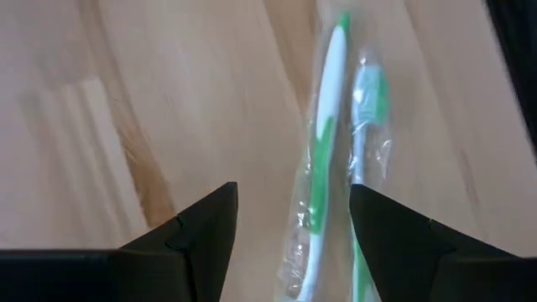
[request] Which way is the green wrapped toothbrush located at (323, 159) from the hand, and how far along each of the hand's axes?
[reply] 1.9 cm to the right; 0.0 cm up; 4.5 cm forward
